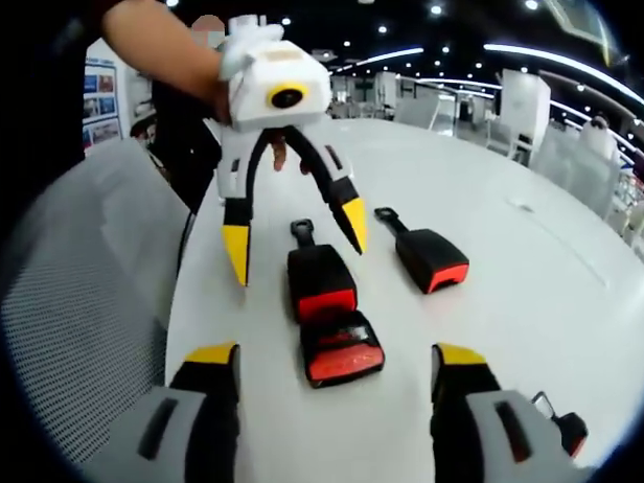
### Check which of point (499,243) and point (501,351) is farther from the camera. Return JSON.
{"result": "point (499,243)"}

### Estimate the real-world distance between point (263,109) and point (501,351). Use centimeters. Return JSON.
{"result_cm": 26.4}

### For this image, determine the depth of point (162,326). Use centimeters. Return JSON.
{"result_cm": 18.3}

### State how much farther from the camera point (244,245) is than point (263,109). Use centimeters. Return JSON.
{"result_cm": 3.5}

### whats closer to the camera point (394,84) or point (365,193)
Return JSON.
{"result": "point (365,193)"}

